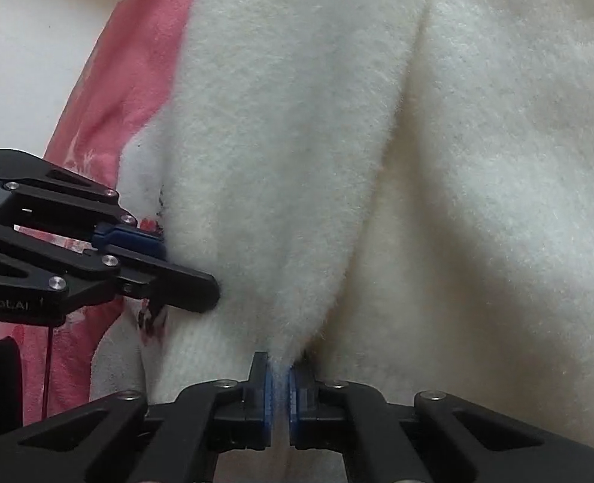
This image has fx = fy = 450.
The distance from the white garment seen at [524, 134] to the spot at [313, 441] is 4.1 inches.
Measured from the camera, the farther of the spot at [254, 115] and the white garment seen at [524, 134] is the spot at [254, 115].
In camera coordinates, the spot at [51, 106] has a depth of 37.7 inches.
The z-distance from the camera to the spot at [313, 441] is 3.5 inches.
Along the camera's viewing axis, the spot at [249, 96] is 6.1 inches out.
The camera sees the spot at [323, 353] at a depth of 5.5 inches.
